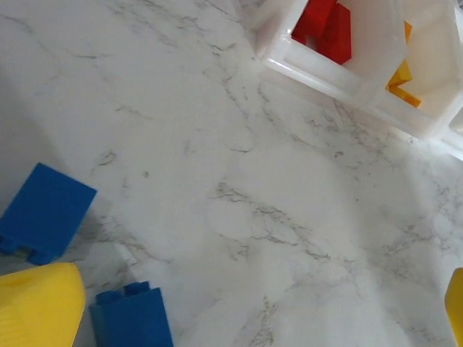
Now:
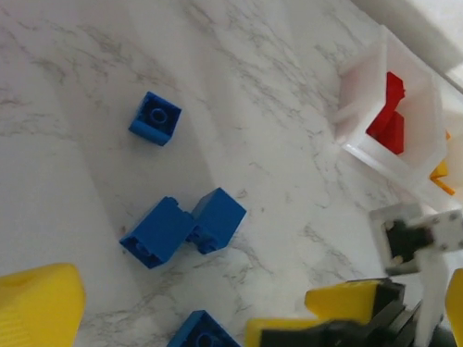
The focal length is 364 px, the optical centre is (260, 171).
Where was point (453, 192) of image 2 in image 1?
[418, 102]
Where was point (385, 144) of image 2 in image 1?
[324, 51]
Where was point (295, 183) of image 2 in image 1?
[198, 126]
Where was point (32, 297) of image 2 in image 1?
on the gripper
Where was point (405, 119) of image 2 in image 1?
[351, 13]
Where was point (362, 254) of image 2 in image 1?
[306, 203]
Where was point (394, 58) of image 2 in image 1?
out of view
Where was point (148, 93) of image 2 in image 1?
out of view
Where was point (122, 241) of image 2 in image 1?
out of view
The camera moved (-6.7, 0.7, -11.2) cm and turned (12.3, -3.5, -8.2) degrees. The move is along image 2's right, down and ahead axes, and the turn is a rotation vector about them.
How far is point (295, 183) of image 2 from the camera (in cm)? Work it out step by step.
Same point in image 1: (198, 126)
Lens distortion: small
Corrected for the turn = (198, 126) rotated by (-12.3, 3.5, 8.2) degrees = (222, 198)
Shift in x = 222 − 295 = -73 px
Pixels from centre = 222 − 260 = -38 px
Depth = (focal length × move right − pixels from centre × move ahead) ÷ shift = (364 × (-6.7) − (-38) × (-11.2)) ÷ (-73) = (-2438.8 − 425.6) ÷ (-73) = -2864.4 ÷ (-73) = 39.2 cm
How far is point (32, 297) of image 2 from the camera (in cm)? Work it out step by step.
Same point in image 1: it moves with the camera, so can't triangulate
Estimated depth ≈ 7.3 cm
